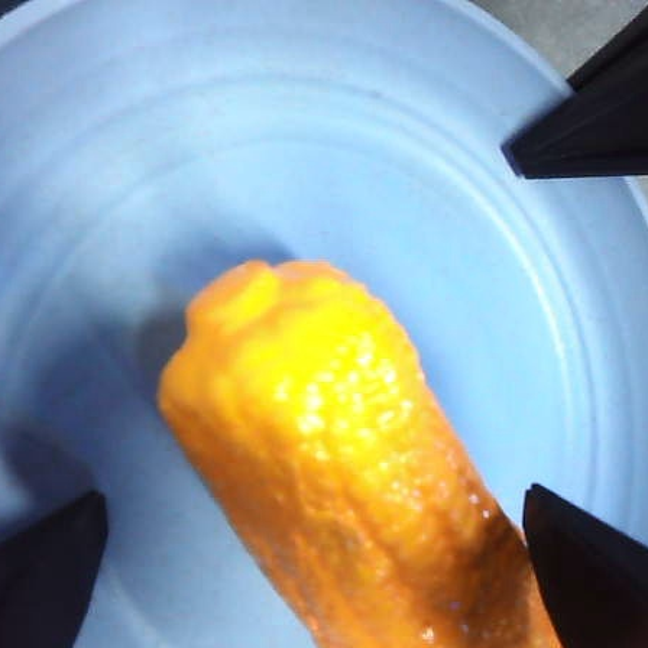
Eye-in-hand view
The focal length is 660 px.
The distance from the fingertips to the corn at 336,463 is 0.7 inches.
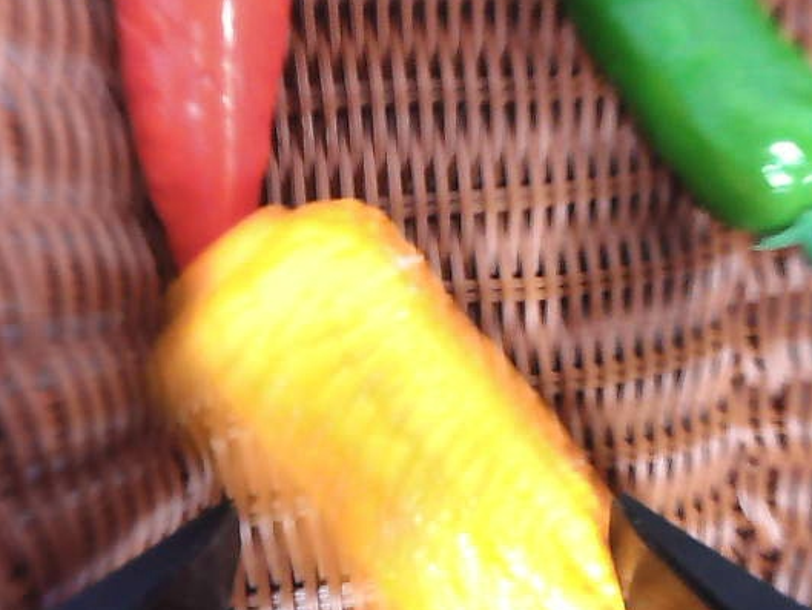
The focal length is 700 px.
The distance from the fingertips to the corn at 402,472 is 0.4 inches.
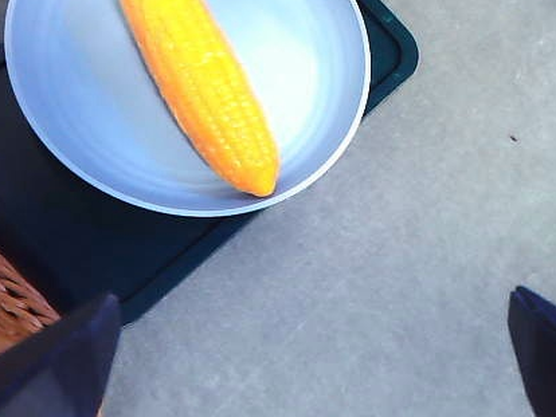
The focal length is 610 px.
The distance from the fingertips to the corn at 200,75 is 8.8 inches.
